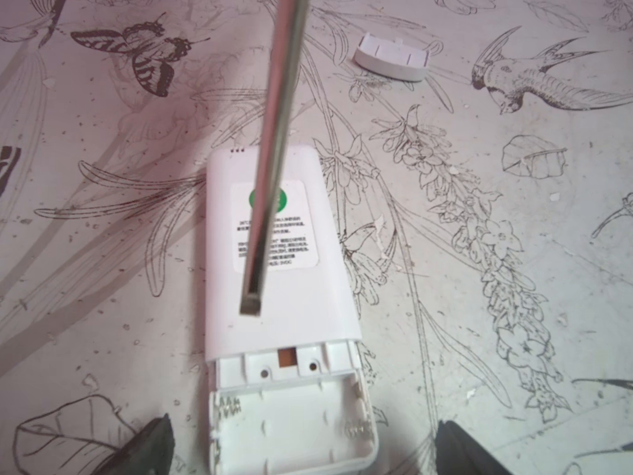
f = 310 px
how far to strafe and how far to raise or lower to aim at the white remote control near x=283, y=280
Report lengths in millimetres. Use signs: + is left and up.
[5, 32]

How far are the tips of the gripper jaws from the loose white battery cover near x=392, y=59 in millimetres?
226

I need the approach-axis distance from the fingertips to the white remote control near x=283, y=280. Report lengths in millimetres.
36

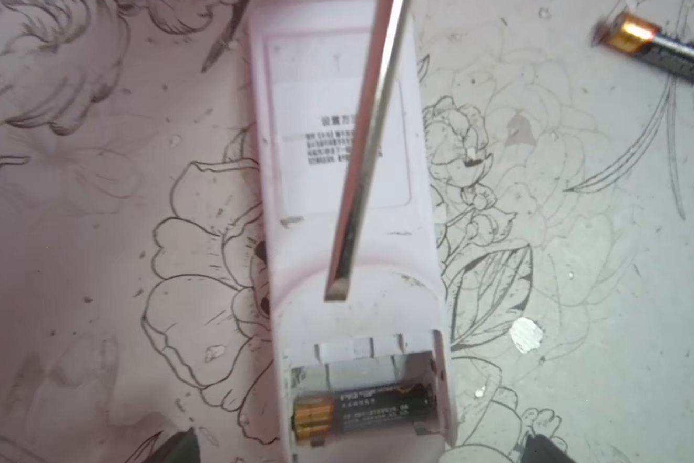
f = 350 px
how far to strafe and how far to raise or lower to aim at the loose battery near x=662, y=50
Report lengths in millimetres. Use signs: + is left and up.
[-117, 92]

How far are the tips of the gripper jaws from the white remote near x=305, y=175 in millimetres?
79

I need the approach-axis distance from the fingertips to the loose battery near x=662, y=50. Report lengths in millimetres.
89

